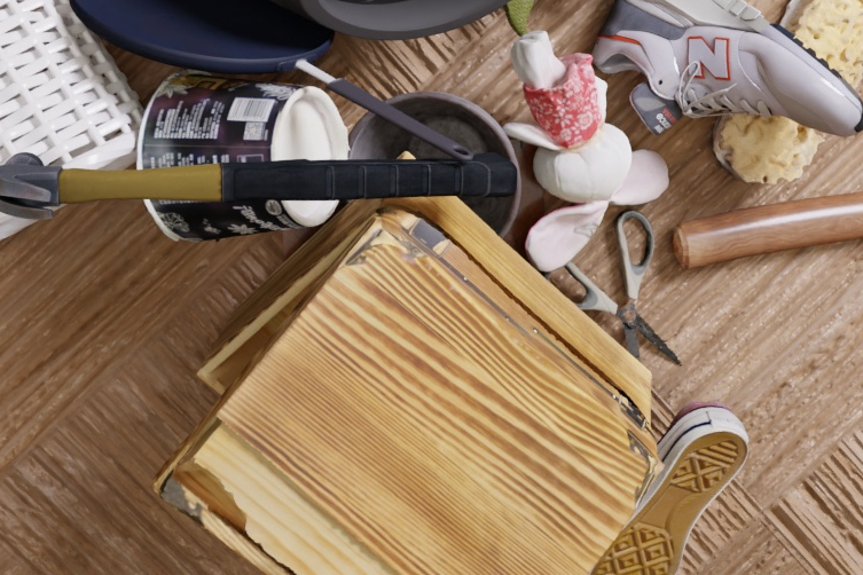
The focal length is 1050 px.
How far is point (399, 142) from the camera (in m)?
0.815
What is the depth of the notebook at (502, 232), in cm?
91.0
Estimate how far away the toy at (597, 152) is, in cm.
86.6
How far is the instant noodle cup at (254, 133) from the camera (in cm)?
79.2
